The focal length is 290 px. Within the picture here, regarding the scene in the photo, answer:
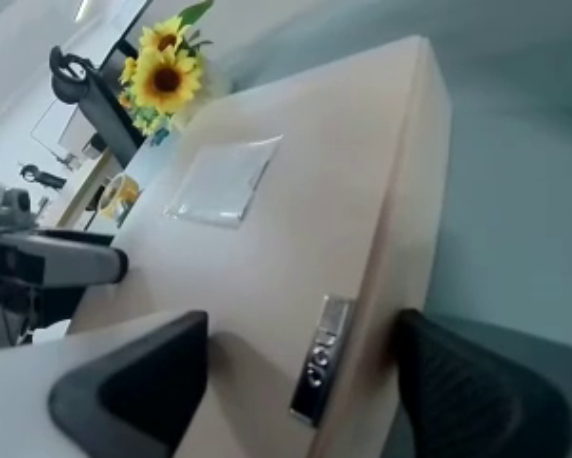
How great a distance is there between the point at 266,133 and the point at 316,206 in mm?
52

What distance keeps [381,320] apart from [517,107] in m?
0.154

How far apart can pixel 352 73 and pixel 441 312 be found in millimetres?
118

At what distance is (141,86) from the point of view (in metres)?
0.332

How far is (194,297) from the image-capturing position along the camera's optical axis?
0.398 ft

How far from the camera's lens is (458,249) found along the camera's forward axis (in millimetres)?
126

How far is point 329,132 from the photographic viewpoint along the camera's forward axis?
0.363 ft

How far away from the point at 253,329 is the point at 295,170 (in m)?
0.063

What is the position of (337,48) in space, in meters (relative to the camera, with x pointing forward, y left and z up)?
(0.299, -0.062, 0.219)

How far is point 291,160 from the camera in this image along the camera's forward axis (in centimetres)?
11.7

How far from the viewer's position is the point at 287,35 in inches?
17.22

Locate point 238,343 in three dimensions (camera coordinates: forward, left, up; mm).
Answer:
(103, 17, -41)

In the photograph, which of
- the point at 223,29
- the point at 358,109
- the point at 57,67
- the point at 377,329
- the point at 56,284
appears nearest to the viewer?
the point at 377,329

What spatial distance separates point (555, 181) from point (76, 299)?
351mm

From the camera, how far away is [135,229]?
169 mm

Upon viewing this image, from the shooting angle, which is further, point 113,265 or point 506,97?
point 113,265

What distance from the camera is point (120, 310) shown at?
14.9 centimetres

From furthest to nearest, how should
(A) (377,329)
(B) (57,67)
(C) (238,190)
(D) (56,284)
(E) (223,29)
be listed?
1. (B) (57,67)
2. (E) (223,29)
3. (D) (56,284)
4. (C) (238,190)
5. (A) (377,329)

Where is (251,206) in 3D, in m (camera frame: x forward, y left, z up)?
(0.121, 0.015, 0.009)

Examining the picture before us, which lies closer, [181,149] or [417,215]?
[417,215]

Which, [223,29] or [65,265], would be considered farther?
[223,29]

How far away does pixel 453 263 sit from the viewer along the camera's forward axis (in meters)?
0.125

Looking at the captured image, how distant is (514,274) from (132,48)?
1.029 meters
